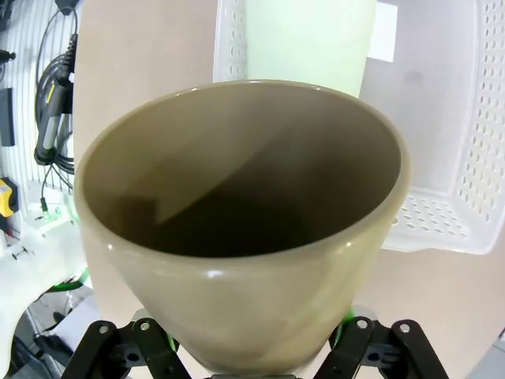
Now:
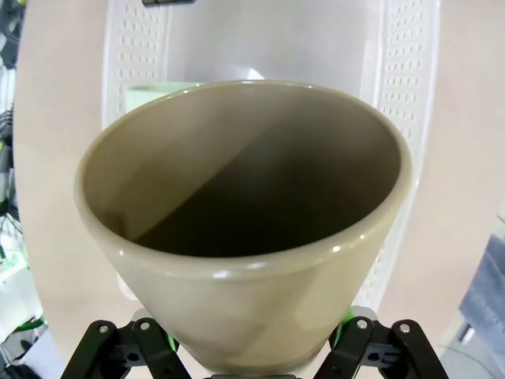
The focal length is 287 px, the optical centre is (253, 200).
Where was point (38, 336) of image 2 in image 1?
[72, 308]
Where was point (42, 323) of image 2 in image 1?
[81, 285]
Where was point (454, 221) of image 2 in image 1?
out of view
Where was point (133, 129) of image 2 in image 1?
moved
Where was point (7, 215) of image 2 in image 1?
[53, 165]
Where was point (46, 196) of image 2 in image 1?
[109, 118]
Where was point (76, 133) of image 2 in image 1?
[157, 44]
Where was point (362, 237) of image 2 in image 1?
on the gripper
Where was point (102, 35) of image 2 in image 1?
out of view
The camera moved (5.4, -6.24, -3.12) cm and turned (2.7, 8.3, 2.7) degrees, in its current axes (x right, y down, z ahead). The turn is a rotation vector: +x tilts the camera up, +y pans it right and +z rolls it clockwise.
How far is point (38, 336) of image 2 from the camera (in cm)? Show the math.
Same point in image 1: (72, 308)
Lens distortion: too large to triangulate
Depth by eye: about 164.5 cm
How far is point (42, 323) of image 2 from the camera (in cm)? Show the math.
Same point in image 1: (81, 285)
Lens distortion: too large to triangulate
Depth by eye: about 55.3 cm
